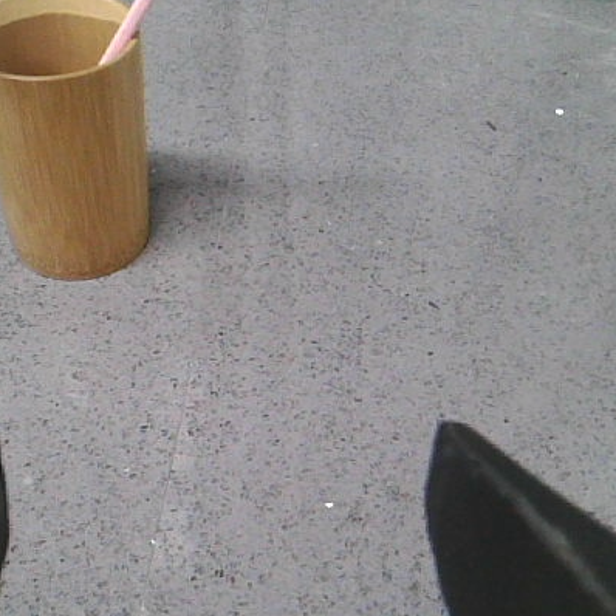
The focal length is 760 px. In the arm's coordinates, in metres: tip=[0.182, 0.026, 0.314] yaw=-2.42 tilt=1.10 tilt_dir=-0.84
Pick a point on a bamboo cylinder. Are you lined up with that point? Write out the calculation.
Bamboo cylinder: at (59, 116)
Where the gripper would land if lowered vertically: below the image
Offset right in the image ≈ -0.074 m
Offset up in the image ≈ 0.222 m
Image right, in the arm's axes = (cos(yaw), sin(yaw)) = (cos(-2.42), sin(-2.42)) = (-0.751, -0.661)
Image up, in the arm's axes = (-sin(yaw), cos(yaw)) = (0.661, -0.751)
Move = offset right * image right + offset up * image up = -0.074 * (-0.751, -0.661) + 0.222 * (0.661, -0.751) = (0.202, -0.118) m
New position = tip + move = (0.182, 0.026) + (0.202, -0.118) = (0.384, -0.092) m
Distance to move = sqrt(0.202^2 + (-0.118)^2) = 0.234 m
Lined up (within 0.02 m)? 0.234 >= 0.02, so no
